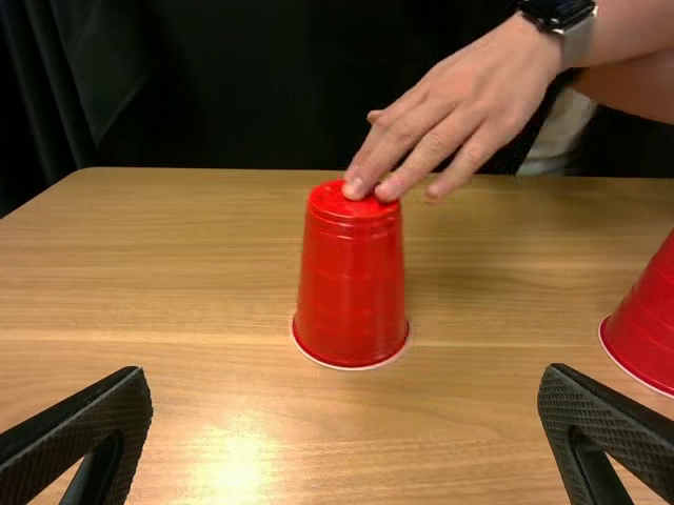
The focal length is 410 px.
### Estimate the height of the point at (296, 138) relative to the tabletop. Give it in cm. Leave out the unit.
3.1

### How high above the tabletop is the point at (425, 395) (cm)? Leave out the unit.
0.0

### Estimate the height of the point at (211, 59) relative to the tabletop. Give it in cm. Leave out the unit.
14.2

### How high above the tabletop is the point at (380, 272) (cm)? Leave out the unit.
7.4

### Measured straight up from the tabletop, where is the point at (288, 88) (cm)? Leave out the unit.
10.4

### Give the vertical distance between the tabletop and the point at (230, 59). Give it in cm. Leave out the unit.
14.3

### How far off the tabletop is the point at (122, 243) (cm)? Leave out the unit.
0.0

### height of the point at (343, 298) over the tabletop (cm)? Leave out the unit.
6.1

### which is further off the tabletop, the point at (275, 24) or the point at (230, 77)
point at (275, 24)

